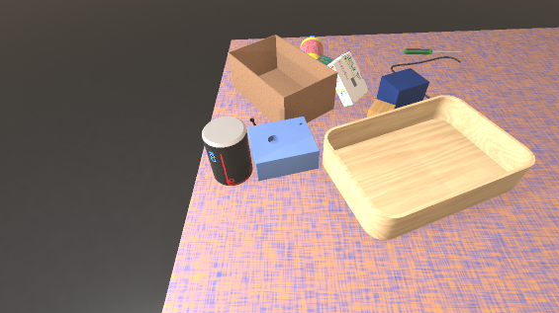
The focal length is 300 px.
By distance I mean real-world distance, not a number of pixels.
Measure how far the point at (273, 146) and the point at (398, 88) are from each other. Around 28.7 centimeters.
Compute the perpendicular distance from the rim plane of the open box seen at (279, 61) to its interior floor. Around 9.5 centimeters.
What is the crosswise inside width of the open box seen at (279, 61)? Around 13.4 centimeters.
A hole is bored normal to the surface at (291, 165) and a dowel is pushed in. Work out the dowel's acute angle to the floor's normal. Around 90°.
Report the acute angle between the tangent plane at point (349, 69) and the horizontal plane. Around 52°.
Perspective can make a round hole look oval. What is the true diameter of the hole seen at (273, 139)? Around 2.2 centimeters.
